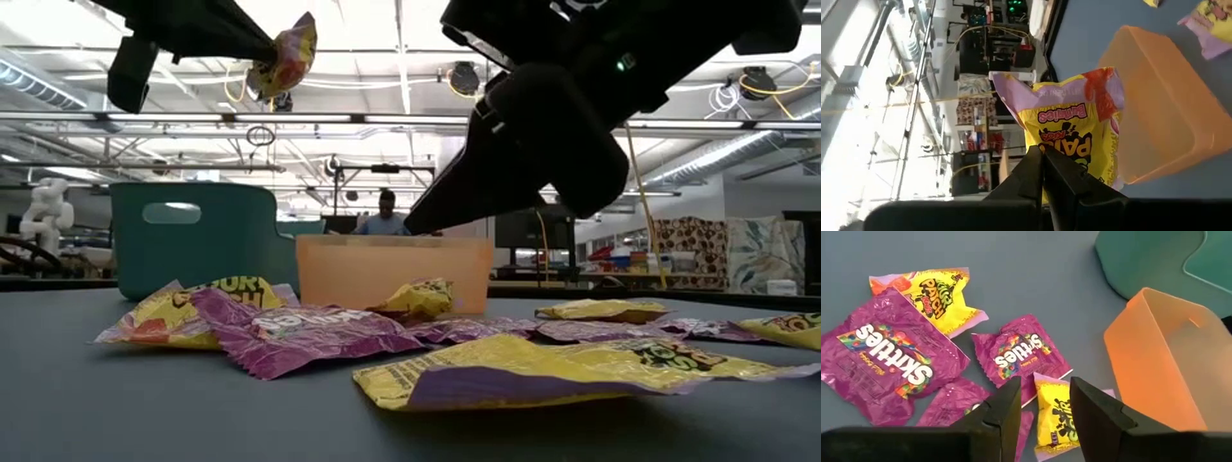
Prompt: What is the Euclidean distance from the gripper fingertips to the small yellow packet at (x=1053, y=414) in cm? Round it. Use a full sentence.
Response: The separation between the fingertips and the small yellow packet at (x=1053, y=414) measures 5 cm.

